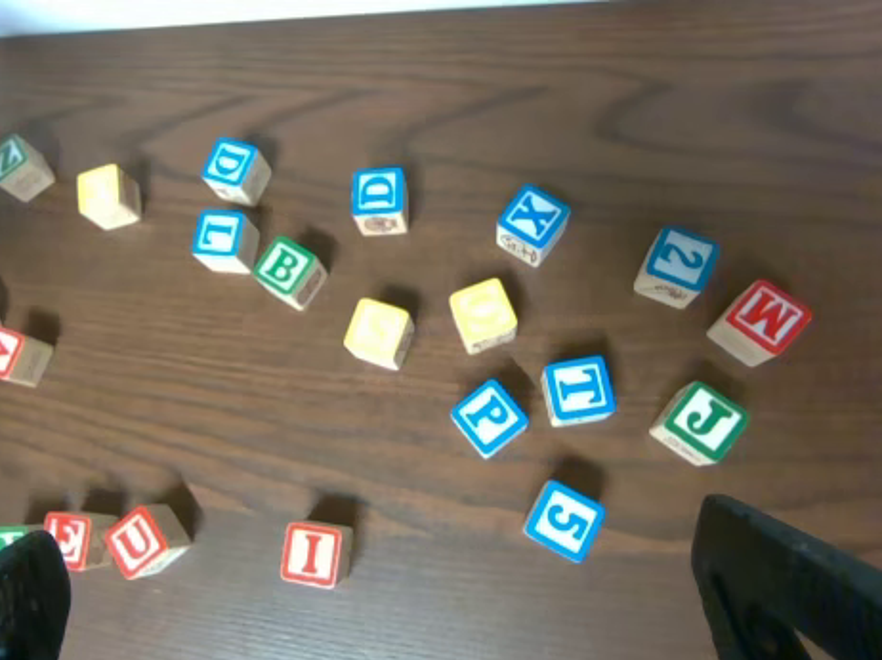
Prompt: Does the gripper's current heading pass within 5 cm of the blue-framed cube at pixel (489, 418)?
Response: no

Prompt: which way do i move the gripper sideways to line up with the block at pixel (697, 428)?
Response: right

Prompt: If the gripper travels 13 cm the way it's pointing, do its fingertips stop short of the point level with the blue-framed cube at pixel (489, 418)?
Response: yes

